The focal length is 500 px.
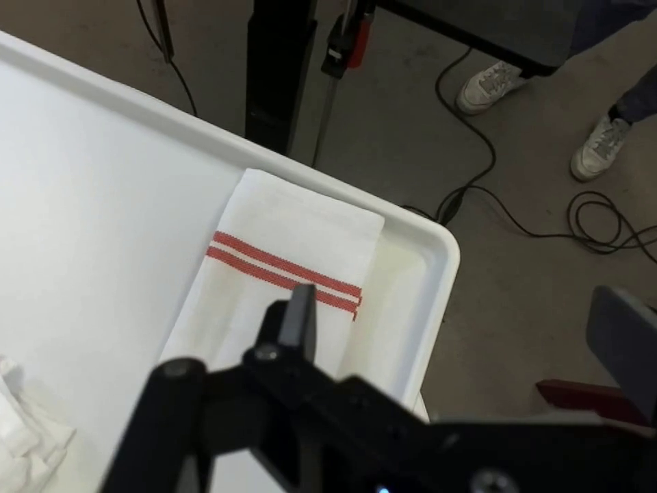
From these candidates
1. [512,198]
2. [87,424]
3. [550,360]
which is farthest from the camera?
[512,198]

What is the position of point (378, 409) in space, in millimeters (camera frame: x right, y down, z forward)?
(9, 30, 91)

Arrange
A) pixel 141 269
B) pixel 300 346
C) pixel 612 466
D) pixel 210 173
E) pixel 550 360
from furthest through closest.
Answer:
1. pixel 550 360
2. pixel 210 173
3. pixel 141 269
4. pixel 300 346
5. pixel 612 466

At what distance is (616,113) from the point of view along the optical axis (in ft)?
4.51

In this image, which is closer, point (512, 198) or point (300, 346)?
point (300, 346)

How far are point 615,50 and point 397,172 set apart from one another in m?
0.92

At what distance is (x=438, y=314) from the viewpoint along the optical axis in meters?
0.45

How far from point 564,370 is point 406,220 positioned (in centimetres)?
104.8

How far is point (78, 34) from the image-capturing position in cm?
131.5

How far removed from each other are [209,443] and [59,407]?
1.174 ft

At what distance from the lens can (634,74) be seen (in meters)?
1.60

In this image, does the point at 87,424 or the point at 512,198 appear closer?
the point at 87,424

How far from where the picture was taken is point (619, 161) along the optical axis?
150.2cm

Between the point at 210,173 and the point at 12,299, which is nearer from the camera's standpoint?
the point at 12,299

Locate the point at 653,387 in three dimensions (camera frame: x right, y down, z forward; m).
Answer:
(0.084, 0.036, 0.125)

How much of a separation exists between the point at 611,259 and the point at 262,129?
1101 millimetres

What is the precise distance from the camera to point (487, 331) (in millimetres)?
1293

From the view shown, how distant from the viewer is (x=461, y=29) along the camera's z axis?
0.43 m

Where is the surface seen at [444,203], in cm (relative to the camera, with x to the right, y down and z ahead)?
(31.6, -11.8, 135.1)

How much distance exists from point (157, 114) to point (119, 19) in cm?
105.8

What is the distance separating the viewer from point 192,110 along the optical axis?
1.29 metres

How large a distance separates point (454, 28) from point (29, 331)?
17.18 inches

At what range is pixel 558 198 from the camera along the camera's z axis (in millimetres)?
1425
